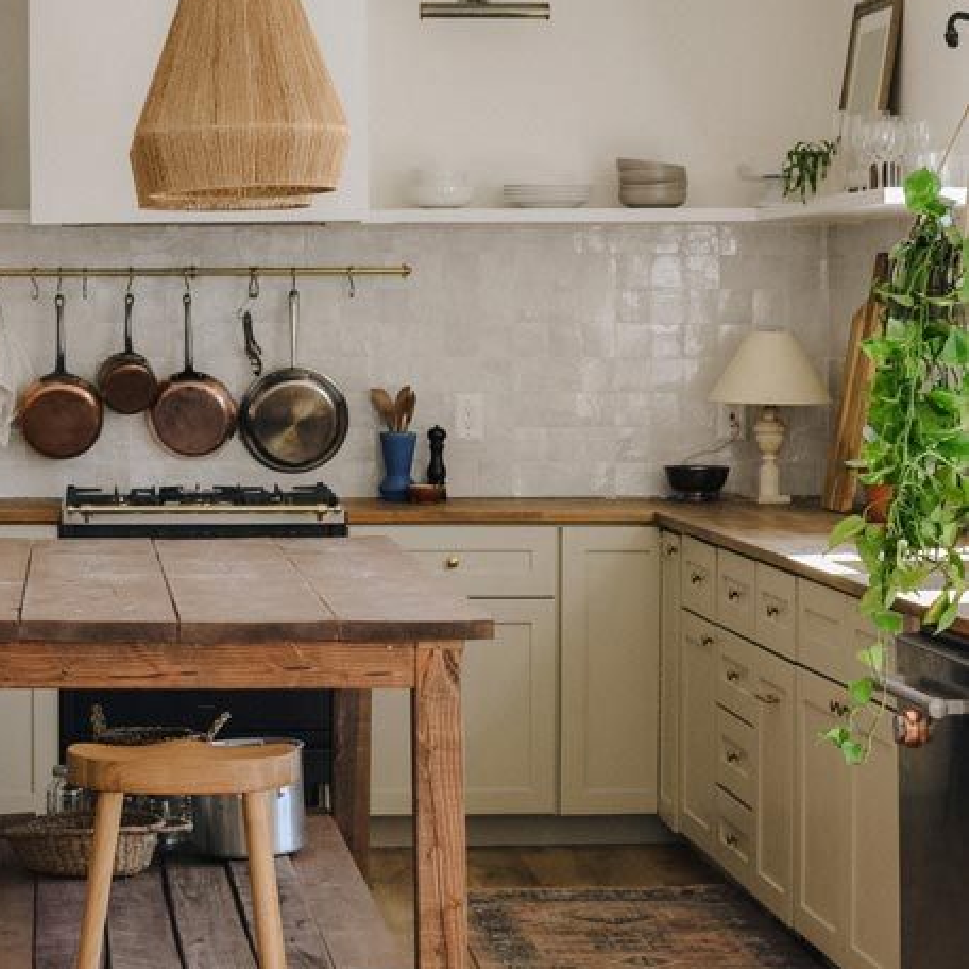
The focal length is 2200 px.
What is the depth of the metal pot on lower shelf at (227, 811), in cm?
469.5
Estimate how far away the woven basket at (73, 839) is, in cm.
455.5
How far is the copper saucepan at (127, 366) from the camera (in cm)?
649.6
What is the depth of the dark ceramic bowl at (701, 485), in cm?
640.6
